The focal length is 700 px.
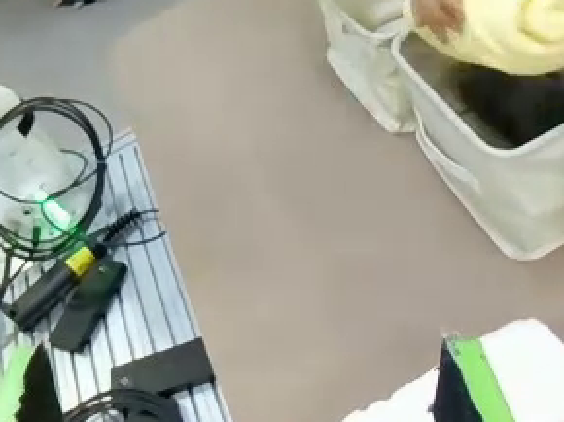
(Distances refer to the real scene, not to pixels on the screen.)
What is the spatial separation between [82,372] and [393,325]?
0.479 m

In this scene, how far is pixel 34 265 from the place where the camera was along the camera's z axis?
1.075 meters

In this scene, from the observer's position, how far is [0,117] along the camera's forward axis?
97.8 centimetres

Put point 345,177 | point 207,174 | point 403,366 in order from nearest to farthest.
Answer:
point 403,366 → point 345,177 → point 207,174

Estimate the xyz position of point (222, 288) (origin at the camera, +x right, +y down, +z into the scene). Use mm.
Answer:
(-62, 82, 733)

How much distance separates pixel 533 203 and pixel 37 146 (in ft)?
2.493

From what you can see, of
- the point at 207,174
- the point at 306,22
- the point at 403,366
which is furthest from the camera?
the point at 306,22

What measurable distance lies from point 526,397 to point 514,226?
0.171m

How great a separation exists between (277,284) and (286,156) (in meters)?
0.182

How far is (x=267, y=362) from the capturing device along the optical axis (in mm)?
653

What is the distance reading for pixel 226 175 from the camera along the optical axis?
84.6 cm

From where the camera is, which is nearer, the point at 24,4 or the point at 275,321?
the point at 275,321

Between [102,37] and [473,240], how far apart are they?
9.471 ft

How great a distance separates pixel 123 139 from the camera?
48.94 inches

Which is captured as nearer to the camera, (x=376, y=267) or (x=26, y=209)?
(x=376, y=267)

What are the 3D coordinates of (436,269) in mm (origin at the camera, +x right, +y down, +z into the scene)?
(145, 56, 652)

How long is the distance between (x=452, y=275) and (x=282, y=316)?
16.7 cm

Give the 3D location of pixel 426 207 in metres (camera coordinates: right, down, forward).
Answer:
(0.147, -0.003, 0.704)

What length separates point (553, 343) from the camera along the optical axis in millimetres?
492

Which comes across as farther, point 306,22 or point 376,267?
point 306,22

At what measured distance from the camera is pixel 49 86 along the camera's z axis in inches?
121.23

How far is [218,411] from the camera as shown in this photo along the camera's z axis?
2.631ft

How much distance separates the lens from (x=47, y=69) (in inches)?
126.38
